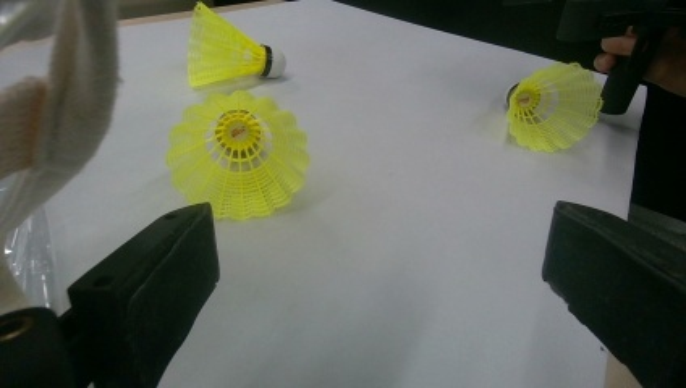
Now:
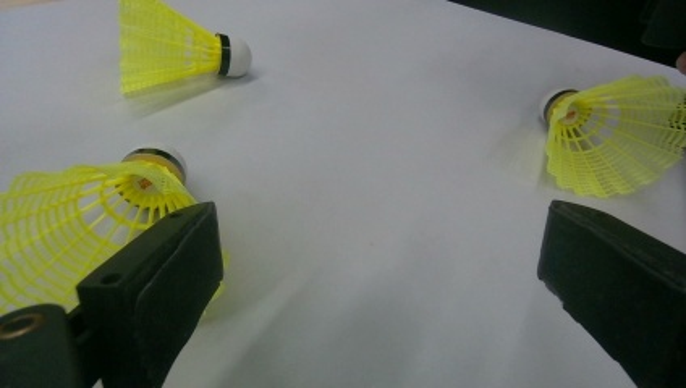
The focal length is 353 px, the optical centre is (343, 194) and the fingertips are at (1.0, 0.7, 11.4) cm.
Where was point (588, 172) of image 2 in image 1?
[539, 136]
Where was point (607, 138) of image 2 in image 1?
[551, 113]
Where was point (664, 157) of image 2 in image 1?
[587, 121]
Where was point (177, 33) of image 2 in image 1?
[233, 41]
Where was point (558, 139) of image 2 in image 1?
[518, 116]
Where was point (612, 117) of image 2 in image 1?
[553, 98]
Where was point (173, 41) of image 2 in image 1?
[230, 47]
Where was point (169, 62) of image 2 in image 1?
[226, 63]
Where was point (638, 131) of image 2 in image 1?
[571, 106]
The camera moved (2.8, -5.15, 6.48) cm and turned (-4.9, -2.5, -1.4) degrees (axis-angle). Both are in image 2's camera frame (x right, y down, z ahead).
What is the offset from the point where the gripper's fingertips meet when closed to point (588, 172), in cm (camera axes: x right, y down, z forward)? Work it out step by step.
In image 1: (539, 136)
Lens distortion: small
With the camera's turn undone = (539, 136) rotated by (4.9, 2.5, 1.4) degrees = (565, 108)
Parallax in y = 108 - 172 = -64 px
Pixels from centre = 108 - 194 = -86 px
Depth = (focal length · move down - pixels from centre · move ahead) / parallax = (353 · (-5.15) - (-86) · 6.48) / (-64) = (-1817.95 - (-557.28)) / (-64) = -1260.67 / (-64) = 19.7 cm
Right of the camera = (x - centre x) · depth / focal length = (588 - 343) · 19.7 / 353 = 13.7 cm
Down from the camera = (y - centre y) · depth / focal length = (172 - 194) · 19.7 / 353 = -1.2 cm
From the fingertips = (right, down, depth) - fingertips = (13.7, -1.2, 19.7) - (1.0, 0.7, 11.4) = (12.7, -1.9, 8.3) cm
Between the fingers? no
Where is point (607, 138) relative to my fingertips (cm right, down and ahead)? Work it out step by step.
In image 1: (551, 113)
Lens distortion: small
With the camera's turn undone = (551, 113) rotated by (4.9, 2.5, 1.4) degrees = (580, 83)
Parallax in y = 83 - 138 = -55 px
Pixels from centre = 83 - 194 = -111 px
Depth = (focal length · move down - pixels from centre · move ahead) / parallax = (353 · (-5.15) - (-111) · 6.48) / (-55) = (-1817.95 - (-719.28)) / (-55) = -1098.67 / (-55) = 20.0 cm
Right of the camera ≈ 15.2 cm
Down from the camera ≈ -3.2 cm
From the fingertips = (right, down, depth) - fingertips = (15.2, -3.2, 20.0) - (1.0, 0.7, 11.4) = (14.2, -3.9, 8.6) cm
Between the fingers? no
